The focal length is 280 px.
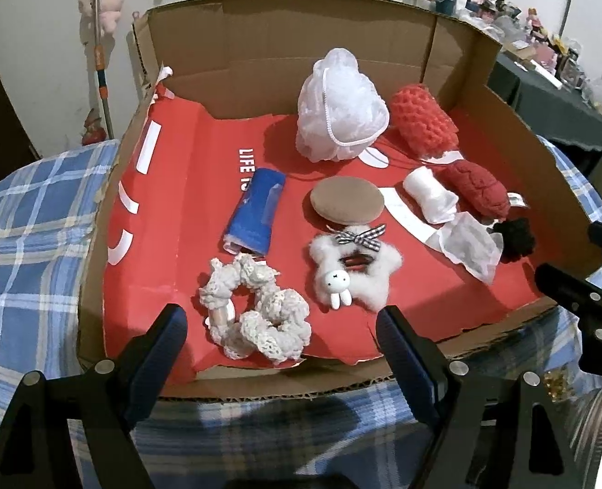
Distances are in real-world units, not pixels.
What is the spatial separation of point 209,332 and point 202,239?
0.211 ft

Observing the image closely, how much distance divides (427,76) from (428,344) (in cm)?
29.6

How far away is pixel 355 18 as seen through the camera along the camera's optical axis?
19.7cm

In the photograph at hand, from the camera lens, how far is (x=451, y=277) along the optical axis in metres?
0.187

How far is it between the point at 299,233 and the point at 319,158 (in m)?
0.068

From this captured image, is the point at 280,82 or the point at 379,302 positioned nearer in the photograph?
the point at 379,302

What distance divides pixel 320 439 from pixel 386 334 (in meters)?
0.078

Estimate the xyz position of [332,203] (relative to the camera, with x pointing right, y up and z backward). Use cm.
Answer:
(2.2, 2.9, -19.8)

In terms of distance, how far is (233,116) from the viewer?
0.885 feet

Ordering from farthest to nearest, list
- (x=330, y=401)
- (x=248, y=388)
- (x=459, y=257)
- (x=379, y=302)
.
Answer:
(x=459, y=257) > (x=379, y=302) > (x=330, y=401) > (x=248, y=388)

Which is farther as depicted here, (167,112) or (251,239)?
(167,112)

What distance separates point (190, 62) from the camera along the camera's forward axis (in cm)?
20.8

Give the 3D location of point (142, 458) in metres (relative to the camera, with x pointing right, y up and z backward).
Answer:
(-0.088, -0.127, -0.110)

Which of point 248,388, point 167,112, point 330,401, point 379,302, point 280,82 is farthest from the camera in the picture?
point 280,82

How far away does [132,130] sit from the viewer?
0.160 m

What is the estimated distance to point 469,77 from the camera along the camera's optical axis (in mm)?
255

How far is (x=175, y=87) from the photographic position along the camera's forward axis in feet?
0.736

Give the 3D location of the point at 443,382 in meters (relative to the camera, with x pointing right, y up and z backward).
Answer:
(0.041, -0.039, -0.066)

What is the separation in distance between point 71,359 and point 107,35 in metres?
1.096

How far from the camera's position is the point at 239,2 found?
170 mm

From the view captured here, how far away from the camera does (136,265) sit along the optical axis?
5.75 inches

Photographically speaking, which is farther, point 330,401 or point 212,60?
point 212,60

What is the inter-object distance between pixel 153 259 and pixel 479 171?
26.8 cm
